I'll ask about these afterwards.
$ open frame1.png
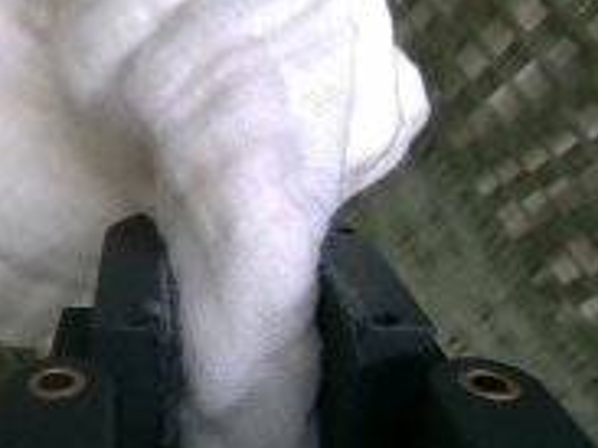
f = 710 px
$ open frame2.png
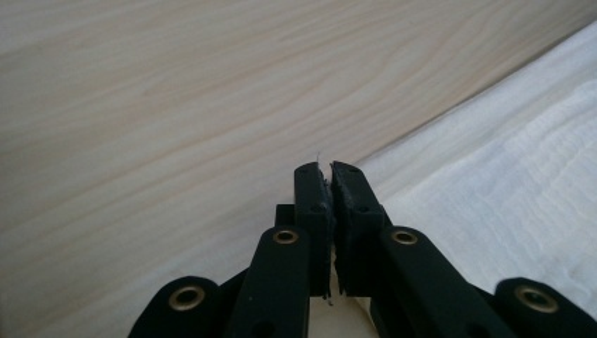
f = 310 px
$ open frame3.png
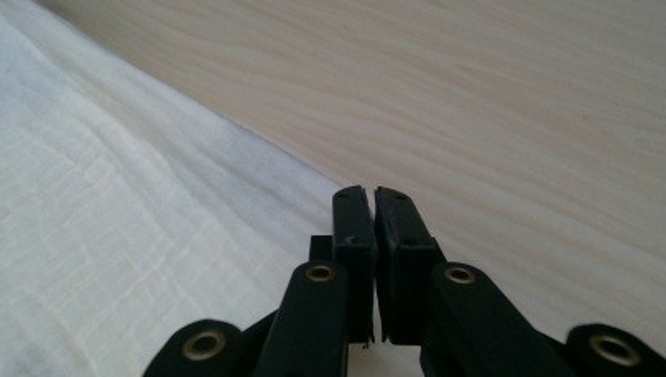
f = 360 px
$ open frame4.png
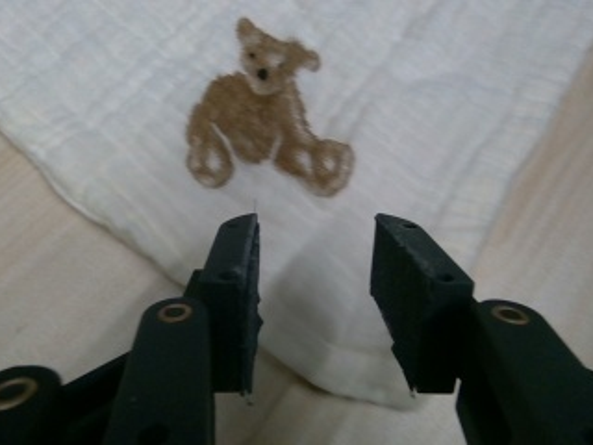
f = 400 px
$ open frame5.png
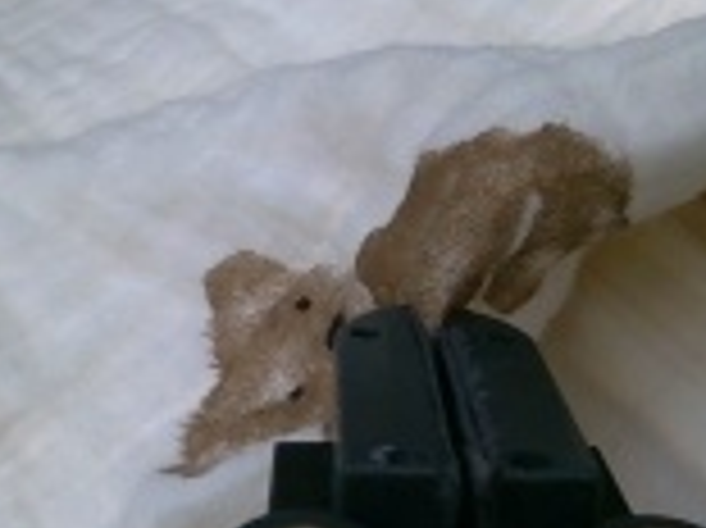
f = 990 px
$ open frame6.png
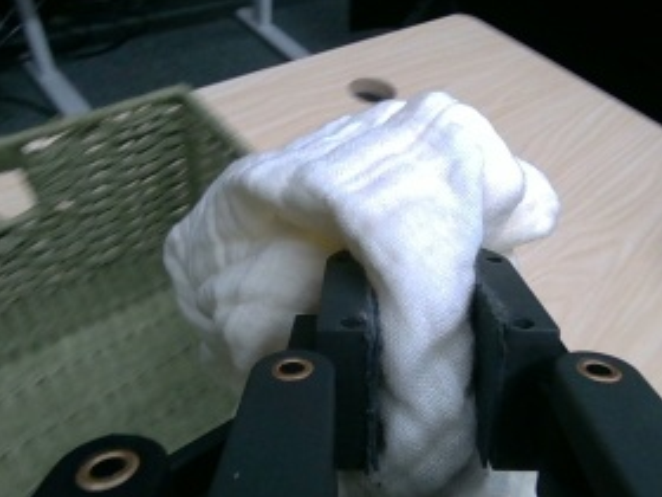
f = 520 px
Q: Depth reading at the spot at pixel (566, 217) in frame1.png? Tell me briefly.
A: Depth: 0.177 m.
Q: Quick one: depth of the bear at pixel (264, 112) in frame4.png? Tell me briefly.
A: Maybe 0.156 m.
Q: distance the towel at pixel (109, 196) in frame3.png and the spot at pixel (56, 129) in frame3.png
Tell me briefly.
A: 0.063 m or so.
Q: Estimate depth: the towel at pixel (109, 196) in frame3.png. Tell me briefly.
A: Somewhere near 0.168 m.
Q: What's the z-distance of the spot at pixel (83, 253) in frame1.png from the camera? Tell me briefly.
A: It's about 0.106 m away.
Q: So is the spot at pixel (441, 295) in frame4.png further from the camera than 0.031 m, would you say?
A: yes
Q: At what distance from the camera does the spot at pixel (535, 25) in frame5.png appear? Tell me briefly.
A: Maybe 0.169 m.
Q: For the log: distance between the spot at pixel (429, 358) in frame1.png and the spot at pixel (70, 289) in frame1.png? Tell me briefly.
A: Close to 0.058 m.
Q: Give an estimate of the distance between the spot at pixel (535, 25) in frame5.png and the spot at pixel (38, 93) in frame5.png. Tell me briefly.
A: Roughly 0.092 m in a straight line.
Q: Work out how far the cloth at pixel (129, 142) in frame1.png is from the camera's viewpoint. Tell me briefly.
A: Depth: 0.097 m.
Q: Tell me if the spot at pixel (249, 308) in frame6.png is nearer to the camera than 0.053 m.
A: no
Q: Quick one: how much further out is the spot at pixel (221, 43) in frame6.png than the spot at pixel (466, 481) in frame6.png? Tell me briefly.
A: Depth difference is 1.771 m.
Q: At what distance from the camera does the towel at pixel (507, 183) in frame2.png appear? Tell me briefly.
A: 0.161 m or so.
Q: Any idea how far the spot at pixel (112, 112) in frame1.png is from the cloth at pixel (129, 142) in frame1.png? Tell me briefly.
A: approx 0.005 m
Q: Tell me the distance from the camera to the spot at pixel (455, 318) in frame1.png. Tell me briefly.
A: About 0.187 m.
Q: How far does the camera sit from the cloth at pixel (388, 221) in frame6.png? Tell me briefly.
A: The depth is 0.093 m.
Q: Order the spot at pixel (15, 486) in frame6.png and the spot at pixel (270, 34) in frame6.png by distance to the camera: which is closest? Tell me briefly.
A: The spot at pixel (15, 486) in frame6.png is closer.
